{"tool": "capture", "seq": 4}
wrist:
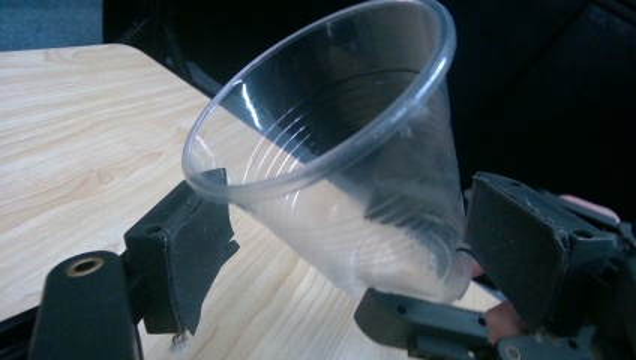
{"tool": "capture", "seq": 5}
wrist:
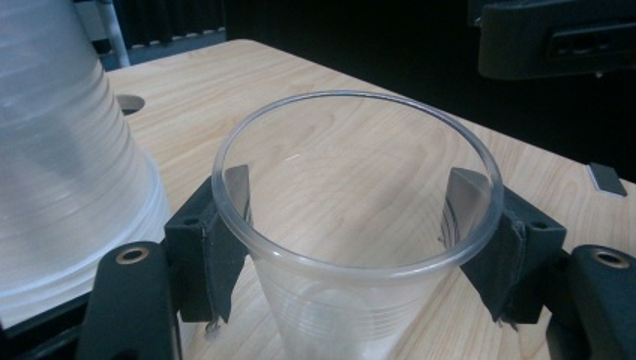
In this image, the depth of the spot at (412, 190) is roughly 12.1 cm.
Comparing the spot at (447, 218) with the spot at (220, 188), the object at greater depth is the spot at (447, 218).
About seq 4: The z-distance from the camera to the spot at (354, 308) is 28.0 cm.
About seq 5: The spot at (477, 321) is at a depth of 18.2 cm.
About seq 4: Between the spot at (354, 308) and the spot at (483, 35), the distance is 75.0 cm.
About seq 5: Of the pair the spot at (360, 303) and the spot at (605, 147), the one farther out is the spot at (605, 147).
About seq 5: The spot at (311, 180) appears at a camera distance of 13.6 cm.
